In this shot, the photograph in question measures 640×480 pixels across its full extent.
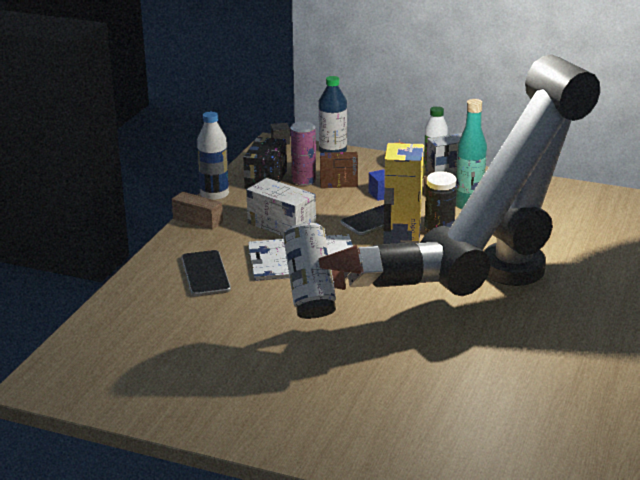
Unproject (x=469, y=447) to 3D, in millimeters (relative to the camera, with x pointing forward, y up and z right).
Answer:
(1854, -316, 227)

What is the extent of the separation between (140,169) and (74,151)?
0.929 meters

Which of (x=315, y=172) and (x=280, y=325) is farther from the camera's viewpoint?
(x=315, y=172)

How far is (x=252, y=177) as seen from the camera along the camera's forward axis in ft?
8.568

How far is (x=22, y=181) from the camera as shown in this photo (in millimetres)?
3761

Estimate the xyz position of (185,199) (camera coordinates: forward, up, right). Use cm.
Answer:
(248.9, 8.3, -27.5)

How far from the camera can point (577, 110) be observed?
215.2 cm

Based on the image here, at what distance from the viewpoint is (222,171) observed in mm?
2569

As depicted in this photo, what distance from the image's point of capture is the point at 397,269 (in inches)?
82.05

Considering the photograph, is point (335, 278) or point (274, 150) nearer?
point (335, 278)

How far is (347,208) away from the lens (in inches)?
100.33

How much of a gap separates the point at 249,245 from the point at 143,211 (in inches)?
76.00

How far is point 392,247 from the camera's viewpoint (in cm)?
209.9

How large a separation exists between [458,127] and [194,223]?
0.792 meters

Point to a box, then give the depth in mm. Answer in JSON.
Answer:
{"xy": [279, 206], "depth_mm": 2417}

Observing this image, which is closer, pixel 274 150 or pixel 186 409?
pixel 186 409

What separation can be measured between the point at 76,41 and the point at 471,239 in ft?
5.695

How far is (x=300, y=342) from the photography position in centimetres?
211.0
